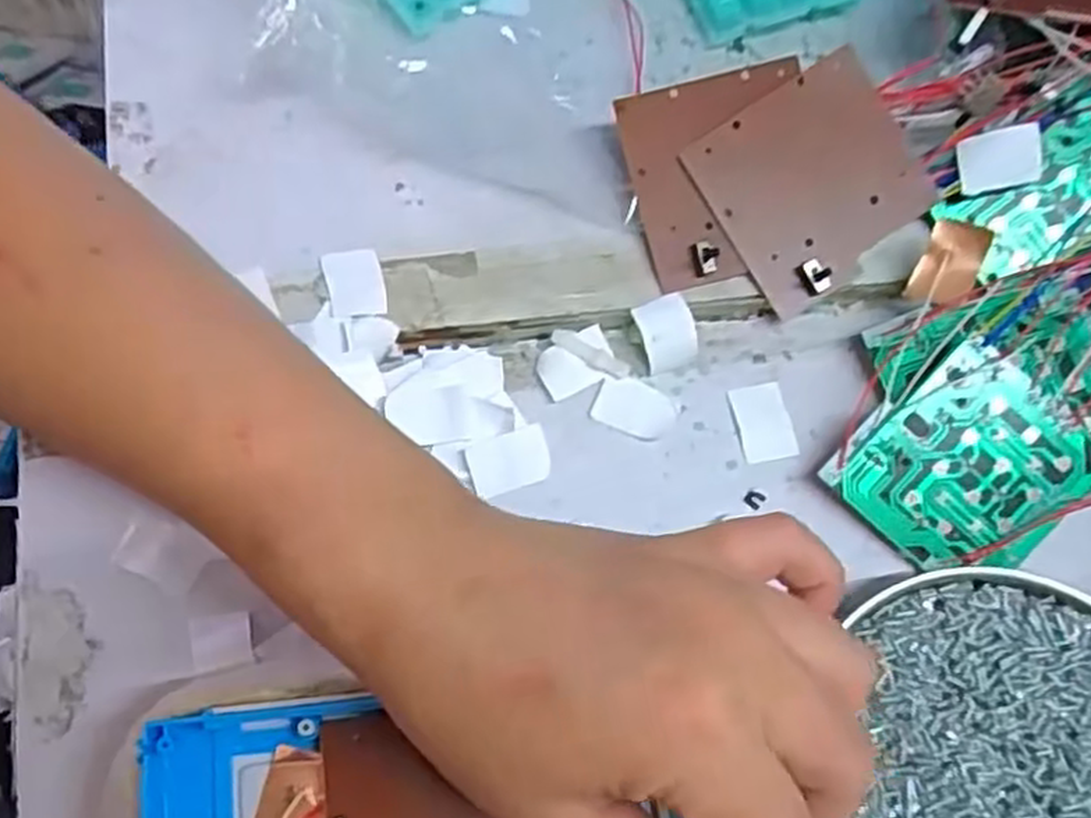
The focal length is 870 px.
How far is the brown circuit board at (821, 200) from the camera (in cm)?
32.5
